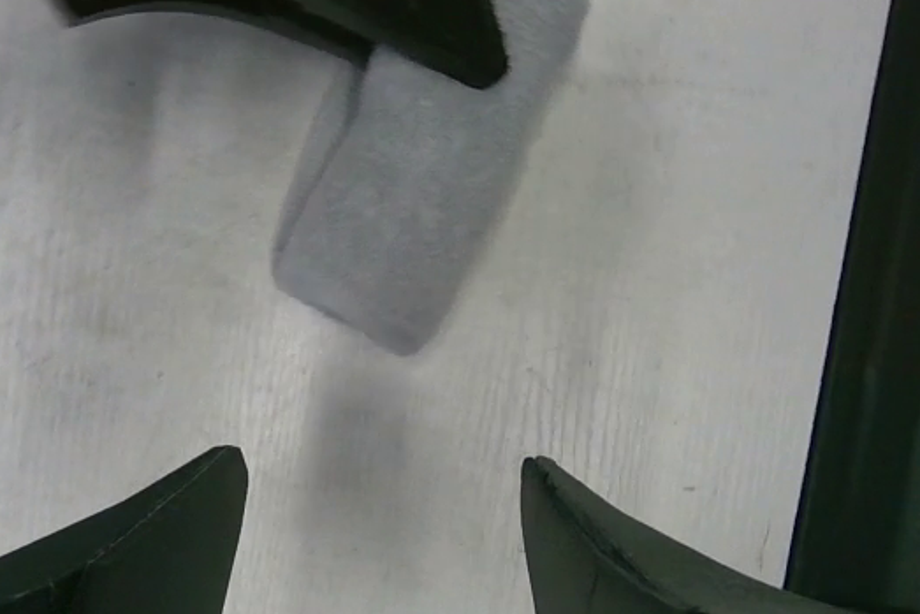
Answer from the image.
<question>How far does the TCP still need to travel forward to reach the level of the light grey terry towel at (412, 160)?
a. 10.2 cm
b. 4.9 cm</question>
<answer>a.</answer>
